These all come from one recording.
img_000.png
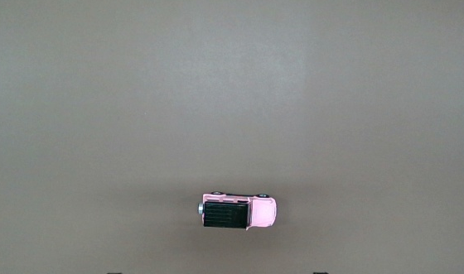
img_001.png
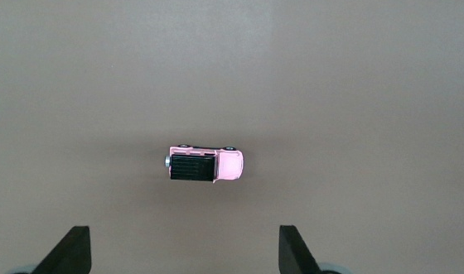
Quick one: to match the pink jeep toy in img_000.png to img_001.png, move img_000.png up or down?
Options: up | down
up
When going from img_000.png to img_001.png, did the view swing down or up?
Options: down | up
down
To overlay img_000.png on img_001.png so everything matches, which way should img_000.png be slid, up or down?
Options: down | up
up
